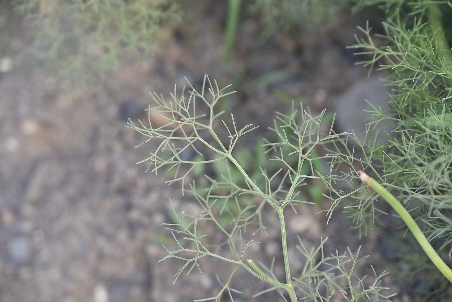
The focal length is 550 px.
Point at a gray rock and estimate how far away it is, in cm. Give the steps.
Location: (358, 105)
Edges: (341, 131), (382, 75)
Size in the image = √((382 - 341)² + (131 - 75)²) = 69 px
Physical size ≈ 5.0 cm
Depth = focal length × physical size / size in the image = 550 × 5.0 / 69 = 39.9 cm
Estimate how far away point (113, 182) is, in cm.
39.6
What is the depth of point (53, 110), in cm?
43.0
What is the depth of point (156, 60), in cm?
43.7
